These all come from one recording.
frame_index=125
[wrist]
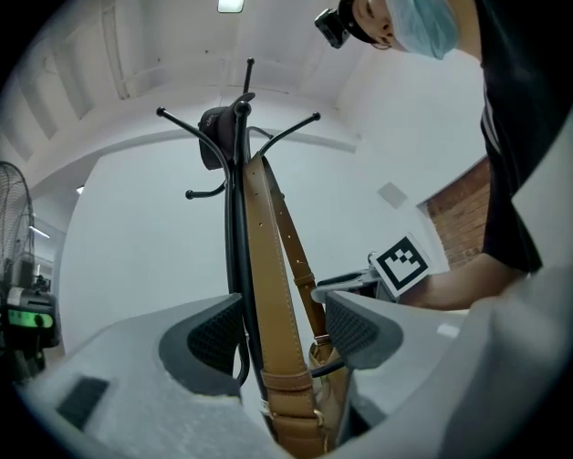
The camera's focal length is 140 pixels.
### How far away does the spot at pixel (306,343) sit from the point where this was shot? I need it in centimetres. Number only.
46.5

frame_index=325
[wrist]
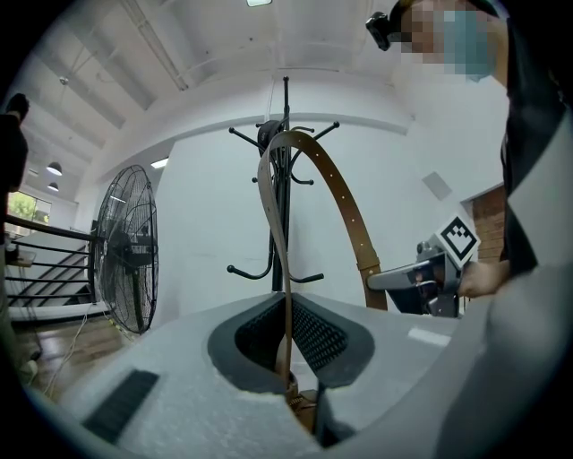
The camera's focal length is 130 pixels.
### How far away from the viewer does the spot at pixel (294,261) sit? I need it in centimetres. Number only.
74.1

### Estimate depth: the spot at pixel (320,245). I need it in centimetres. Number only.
74.5

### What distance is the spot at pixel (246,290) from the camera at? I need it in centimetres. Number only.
72.9

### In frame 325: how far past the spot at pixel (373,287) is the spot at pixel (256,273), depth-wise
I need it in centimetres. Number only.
55.5

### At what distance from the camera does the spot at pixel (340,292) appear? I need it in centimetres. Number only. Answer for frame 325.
68.1

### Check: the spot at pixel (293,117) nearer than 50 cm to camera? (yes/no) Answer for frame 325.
No.

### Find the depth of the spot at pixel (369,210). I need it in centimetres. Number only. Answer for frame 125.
88.5

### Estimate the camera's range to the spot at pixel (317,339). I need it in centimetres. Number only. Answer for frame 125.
23.9

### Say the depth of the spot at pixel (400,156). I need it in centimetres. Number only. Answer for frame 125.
90.2

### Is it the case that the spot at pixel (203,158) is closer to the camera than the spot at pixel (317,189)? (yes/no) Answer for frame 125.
Yes.

